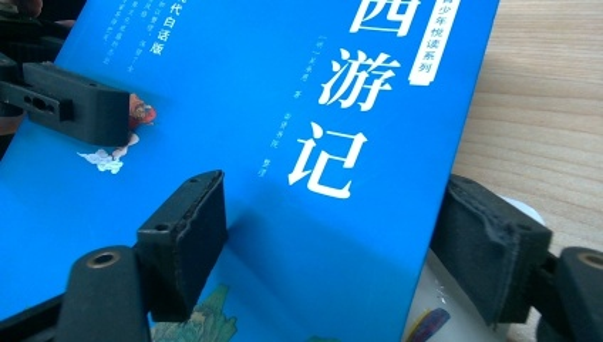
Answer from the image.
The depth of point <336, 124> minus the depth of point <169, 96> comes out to -1.5 inches.
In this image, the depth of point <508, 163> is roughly 4.8 inches.
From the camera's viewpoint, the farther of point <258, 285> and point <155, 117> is point <155, 117>.
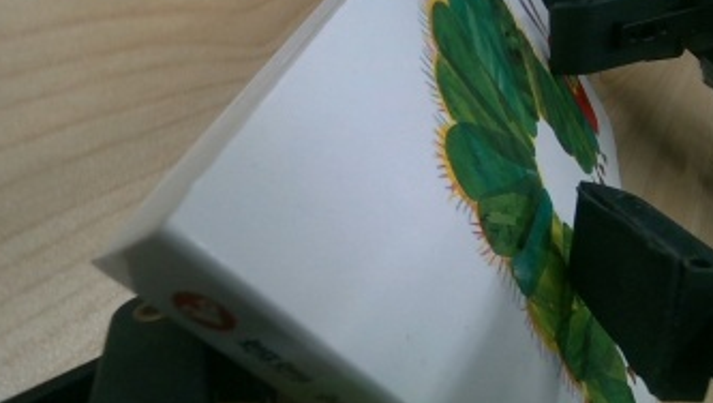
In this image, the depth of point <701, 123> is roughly 11.3 inches.
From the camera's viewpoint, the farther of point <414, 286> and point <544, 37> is point <544, 37>.
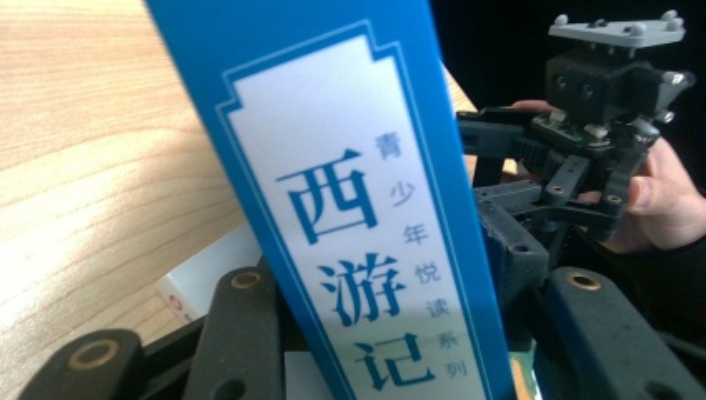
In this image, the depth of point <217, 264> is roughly 5.4 inches.
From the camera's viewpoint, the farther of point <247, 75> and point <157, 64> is point <157, 64>.
